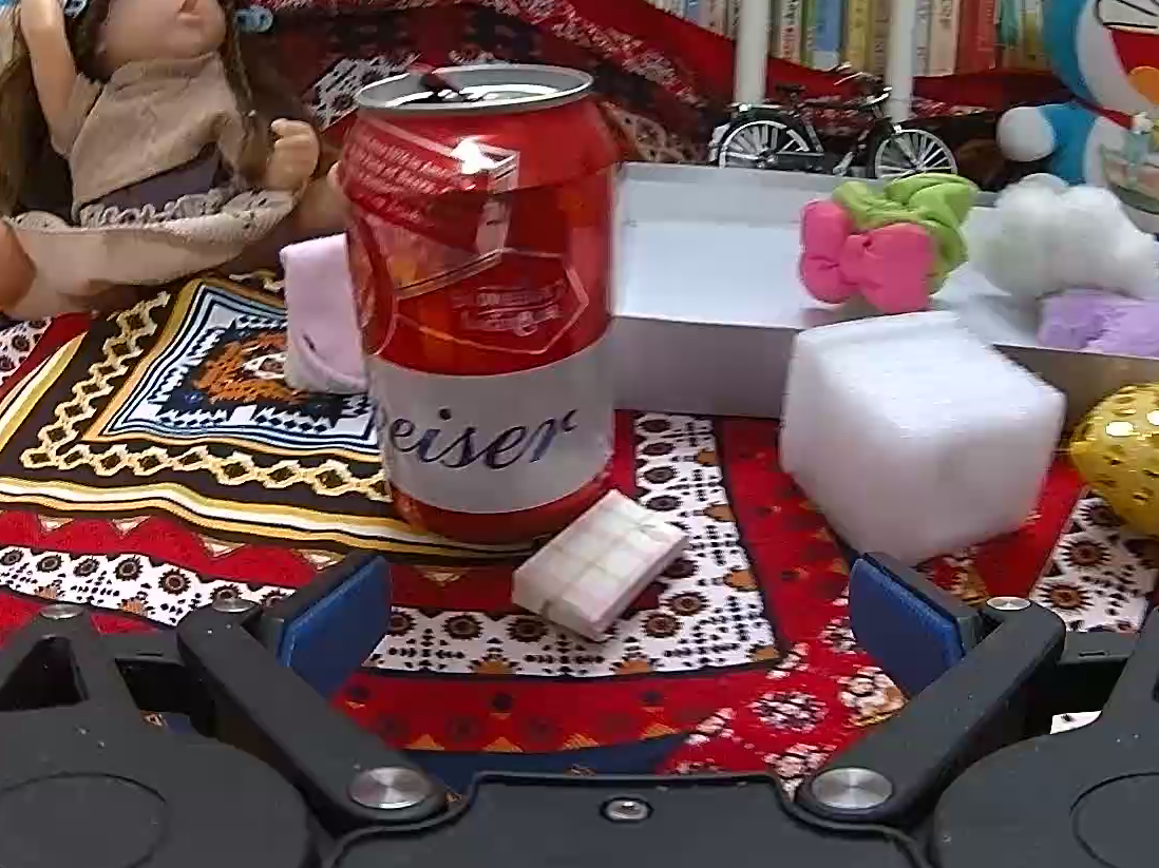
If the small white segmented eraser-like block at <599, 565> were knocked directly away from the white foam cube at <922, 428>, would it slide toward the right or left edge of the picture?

left

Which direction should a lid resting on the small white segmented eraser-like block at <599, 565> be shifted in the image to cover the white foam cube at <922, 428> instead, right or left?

right

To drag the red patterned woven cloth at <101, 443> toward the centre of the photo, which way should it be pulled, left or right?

right

